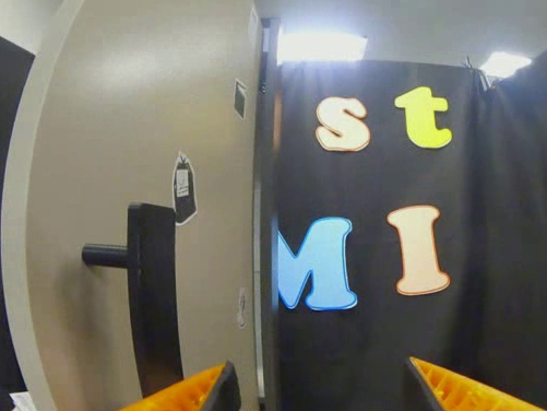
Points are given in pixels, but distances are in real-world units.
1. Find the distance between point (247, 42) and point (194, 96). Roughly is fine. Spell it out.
eight inches
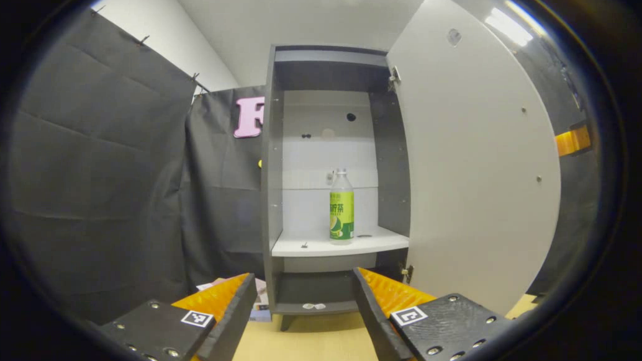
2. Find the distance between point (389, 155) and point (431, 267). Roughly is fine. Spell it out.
sixteen inches
